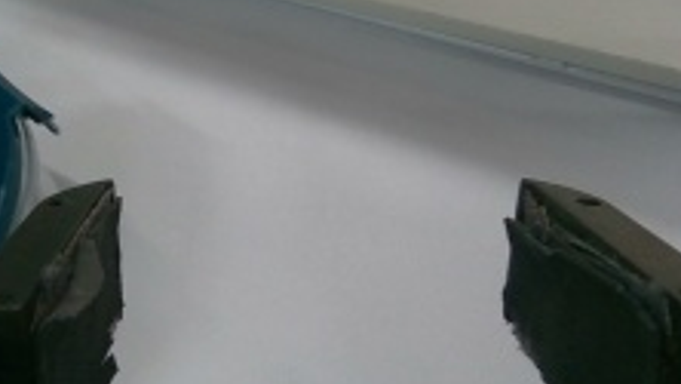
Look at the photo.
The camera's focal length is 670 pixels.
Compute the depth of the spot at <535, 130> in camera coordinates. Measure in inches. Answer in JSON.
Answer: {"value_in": 9.4}
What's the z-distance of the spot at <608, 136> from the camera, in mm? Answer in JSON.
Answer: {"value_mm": 231}
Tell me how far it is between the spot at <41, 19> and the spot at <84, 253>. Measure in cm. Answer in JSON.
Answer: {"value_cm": 31.7}
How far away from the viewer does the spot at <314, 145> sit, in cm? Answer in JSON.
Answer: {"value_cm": 25.9}
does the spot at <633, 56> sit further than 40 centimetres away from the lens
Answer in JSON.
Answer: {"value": false}
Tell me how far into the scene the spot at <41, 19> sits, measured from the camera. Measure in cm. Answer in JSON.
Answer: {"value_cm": 35.2}
